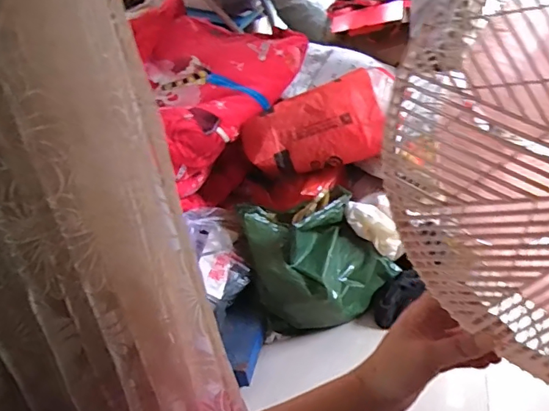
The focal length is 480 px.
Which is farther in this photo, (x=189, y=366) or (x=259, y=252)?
(x=259, y=252)

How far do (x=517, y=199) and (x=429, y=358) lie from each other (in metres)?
0.150

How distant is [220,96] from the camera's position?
4.198ft

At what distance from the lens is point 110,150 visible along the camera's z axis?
552mm

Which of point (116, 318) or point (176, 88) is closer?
point (116, 318)

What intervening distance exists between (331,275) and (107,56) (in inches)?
31.70

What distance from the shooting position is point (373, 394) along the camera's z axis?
409 mm

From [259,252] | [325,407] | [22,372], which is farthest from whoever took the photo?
[259,252]

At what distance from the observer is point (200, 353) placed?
29.72 inches

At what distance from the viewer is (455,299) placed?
1.323ft

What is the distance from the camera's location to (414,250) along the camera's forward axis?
40.3 centimetres

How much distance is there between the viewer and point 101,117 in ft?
1.737

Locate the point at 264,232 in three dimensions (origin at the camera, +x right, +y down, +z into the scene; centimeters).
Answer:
(-2.5, 6.8, 122.4)

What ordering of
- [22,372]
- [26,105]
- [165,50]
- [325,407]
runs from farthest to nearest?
[165,50], [22,372], [26,105], [325,407]

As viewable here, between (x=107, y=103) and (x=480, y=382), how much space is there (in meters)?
0.923

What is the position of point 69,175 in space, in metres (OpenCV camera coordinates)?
(-0.217, -0.032, 0.508)

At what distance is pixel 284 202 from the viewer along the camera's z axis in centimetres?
143.1

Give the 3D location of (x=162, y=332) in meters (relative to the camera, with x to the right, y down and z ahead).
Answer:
(-0.157, 0.177, 0.680)

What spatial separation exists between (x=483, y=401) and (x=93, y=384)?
785mm

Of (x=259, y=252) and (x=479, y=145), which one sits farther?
(x=259, y=252)

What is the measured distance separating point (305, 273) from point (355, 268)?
0.577 feet

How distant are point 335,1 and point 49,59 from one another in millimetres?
1611

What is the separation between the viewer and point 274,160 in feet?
4.260
